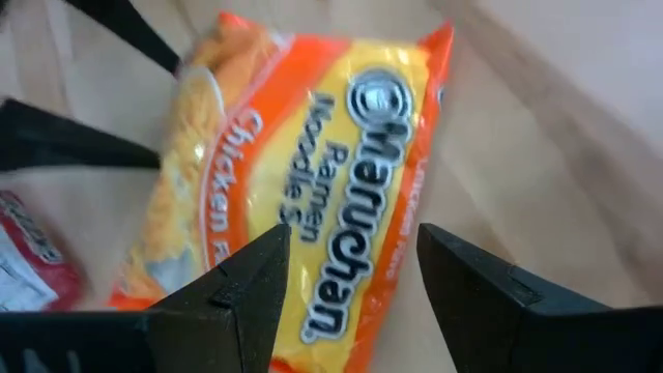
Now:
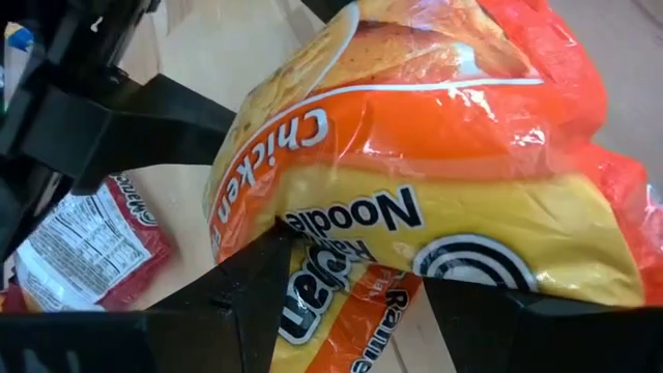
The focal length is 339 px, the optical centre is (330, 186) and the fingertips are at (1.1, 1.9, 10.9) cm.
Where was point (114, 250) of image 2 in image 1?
[11, 294]
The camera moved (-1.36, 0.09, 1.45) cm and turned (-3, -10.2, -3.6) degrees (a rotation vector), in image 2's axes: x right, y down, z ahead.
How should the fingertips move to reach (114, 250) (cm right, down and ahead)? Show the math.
Same point in image 1: (11, 294)
Lens distortion: small
Corrected for the turn = (11, 294) rotated by (3, 10.2, 3.6) degrees = (108, 246)
Shift in x = 108 - 114 = -6 px, too small to triangulate
Estimated depth ~ 19.4 cm
Right of the camera = (x - centre x) * depth / focal length = (114 - 330) * 19.4 / 339 = -12.4 cm
Down from the camera = (y - centre y) * depth / focal length = (250 - 186) * 19.4 / 339 = 3.7 cm
Offset = (right, down, depth) - fingertips = (-12.4, 3.7, 19.4) - (1.1, 1.9, 10.9) = (-13.5, 1.8, 8.5) cm
Would closing now pinch that exact spot? no
